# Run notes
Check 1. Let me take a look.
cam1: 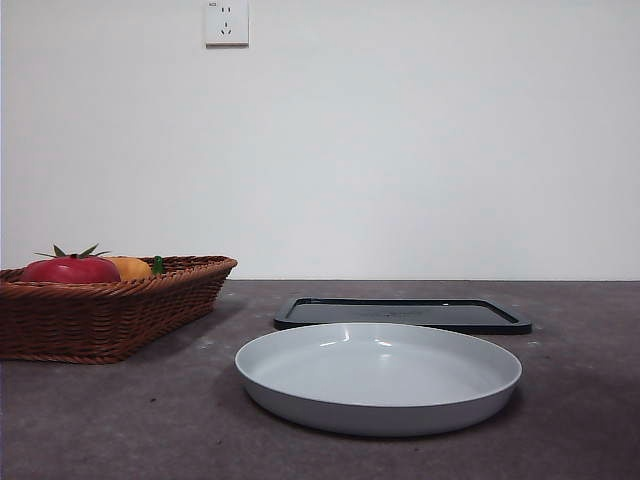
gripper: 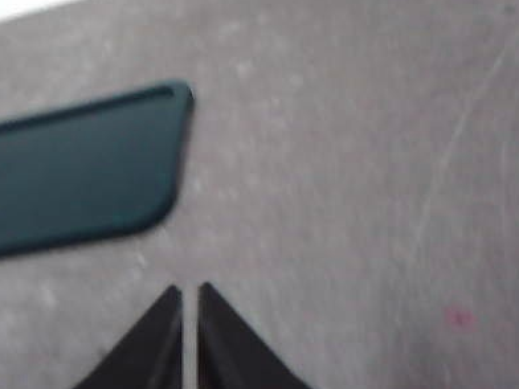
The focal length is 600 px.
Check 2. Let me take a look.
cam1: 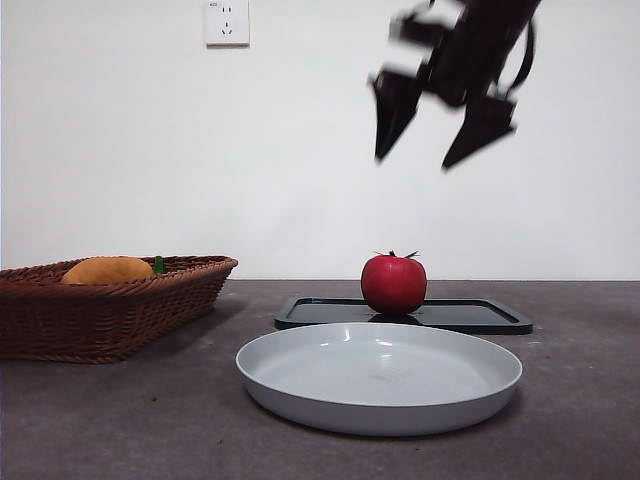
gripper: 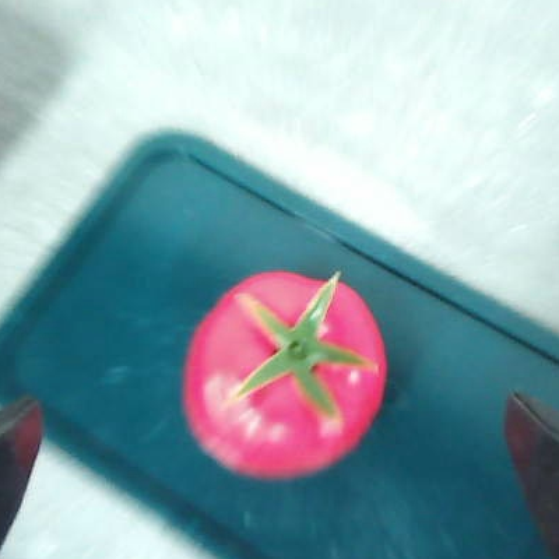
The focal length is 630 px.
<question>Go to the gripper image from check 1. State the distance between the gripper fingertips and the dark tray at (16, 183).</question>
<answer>Approximately 328 mm.</answer>
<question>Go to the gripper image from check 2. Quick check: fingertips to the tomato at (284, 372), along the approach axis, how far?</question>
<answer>About 89 mm, forward only.</answer>
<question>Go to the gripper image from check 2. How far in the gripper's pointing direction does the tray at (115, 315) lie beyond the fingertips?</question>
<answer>Roughly 167 mm.</answer>
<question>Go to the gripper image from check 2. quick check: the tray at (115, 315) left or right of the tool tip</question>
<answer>Left, judging by the image.</answer>
